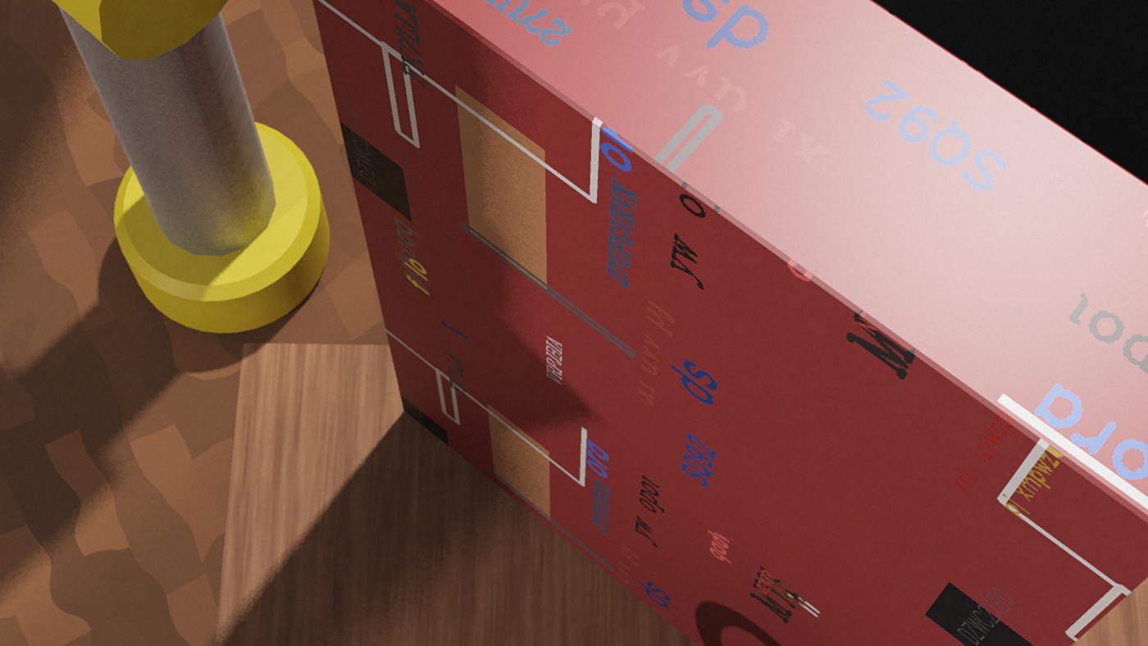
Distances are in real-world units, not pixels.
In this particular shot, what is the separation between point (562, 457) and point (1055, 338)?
227 mm

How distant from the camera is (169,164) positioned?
21.37 inches

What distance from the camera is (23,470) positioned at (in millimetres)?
607

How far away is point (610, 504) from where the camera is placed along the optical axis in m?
0.528

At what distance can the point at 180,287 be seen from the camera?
59.8cm

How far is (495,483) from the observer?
605 mm

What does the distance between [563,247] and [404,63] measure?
0.053m

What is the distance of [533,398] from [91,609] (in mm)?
186

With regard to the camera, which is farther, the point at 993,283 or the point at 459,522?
the point at 459,522

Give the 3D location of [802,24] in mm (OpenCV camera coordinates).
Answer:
(44, -57, 345)

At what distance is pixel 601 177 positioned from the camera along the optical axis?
35.3 cm

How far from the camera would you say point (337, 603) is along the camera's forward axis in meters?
0.590

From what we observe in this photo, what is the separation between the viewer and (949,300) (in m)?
0.322

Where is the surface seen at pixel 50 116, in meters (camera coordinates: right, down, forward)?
(-0.192, -0.076, 0.662)

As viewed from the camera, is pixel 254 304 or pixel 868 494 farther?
pixel 254 304

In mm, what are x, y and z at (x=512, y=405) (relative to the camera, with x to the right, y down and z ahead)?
(-18, 24, 519)

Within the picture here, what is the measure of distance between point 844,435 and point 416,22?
4.73 inches

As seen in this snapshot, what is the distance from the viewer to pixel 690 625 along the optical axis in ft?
1.871

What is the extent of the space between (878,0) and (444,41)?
2.729ft

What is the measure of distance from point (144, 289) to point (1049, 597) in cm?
36.1

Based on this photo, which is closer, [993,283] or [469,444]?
[993,283]

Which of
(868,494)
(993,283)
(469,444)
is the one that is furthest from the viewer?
(469,444)

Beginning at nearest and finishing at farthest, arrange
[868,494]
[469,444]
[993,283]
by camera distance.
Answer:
1. [993,283]
2. [868,494]
3. [469,444]
